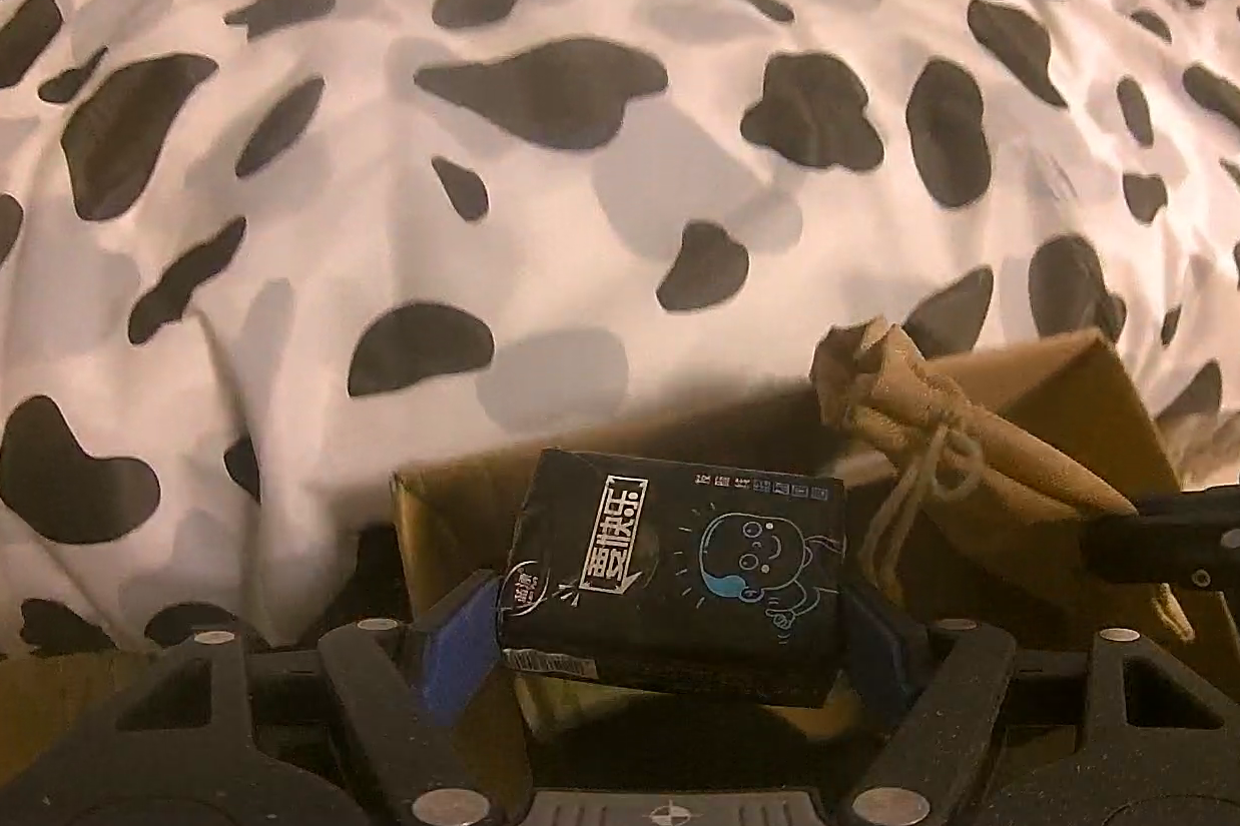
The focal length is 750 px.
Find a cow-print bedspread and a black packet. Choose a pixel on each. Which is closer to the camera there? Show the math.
Cow-print bedspread: at (293, 162), depth ≈ 24.0 cm
Black packet: at (672, 578), depth ≈ 14.3 cm
Depths: 14.3 < 24.0
Closer: black packet
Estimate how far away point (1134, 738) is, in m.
0.061
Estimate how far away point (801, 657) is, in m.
0.133
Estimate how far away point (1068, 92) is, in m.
0.346
